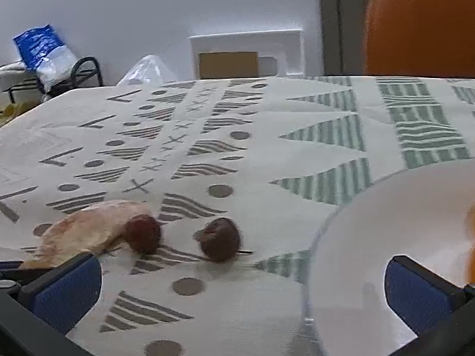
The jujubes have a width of twenty-four millimetres.
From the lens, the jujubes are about two hundred fifty-two millimetres away.
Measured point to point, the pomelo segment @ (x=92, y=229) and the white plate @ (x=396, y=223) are one hundred eighty-eight millimetres apart.
